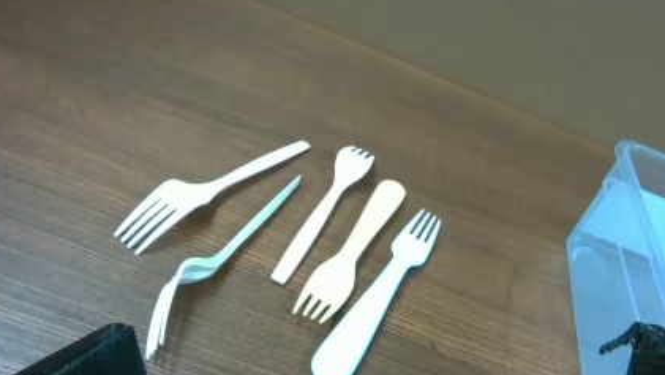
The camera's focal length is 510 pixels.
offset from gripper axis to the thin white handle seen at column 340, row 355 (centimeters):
left by 2.5, down by 14.1
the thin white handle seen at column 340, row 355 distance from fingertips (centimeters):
19.6
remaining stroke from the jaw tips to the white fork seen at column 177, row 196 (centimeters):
20.3
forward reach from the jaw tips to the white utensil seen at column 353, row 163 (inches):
11.9
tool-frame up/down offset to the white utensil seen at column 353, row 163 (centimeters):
down by 10.7
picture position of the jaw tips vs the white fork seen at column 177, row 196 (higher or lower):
lower
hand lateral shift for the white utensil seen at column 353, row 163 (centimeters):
left by 2.8
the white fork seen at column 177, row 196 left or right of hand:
left
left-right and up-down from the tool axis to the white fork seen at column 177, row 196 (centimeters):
left by 12.9, down by 8.2
